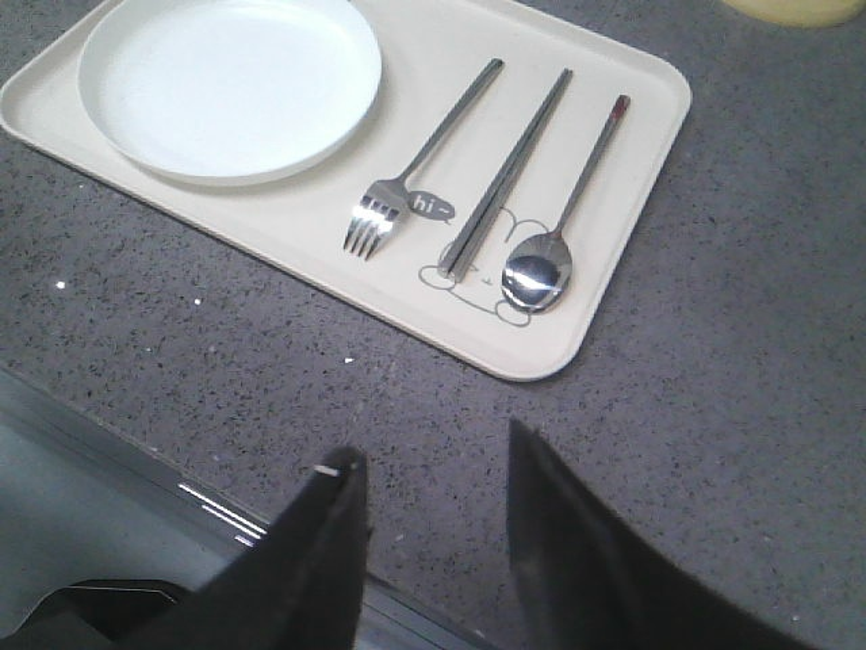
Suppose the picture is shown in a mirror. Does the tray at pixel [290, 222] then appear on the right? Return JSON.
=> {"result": "yes"}
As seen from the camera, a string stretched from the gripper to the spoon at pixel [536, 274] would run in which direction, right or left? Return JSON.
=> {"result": "right"}
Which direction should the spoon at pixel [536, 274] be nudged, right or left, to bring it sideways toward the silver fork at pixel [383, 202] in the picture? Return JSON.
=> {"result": "left"}
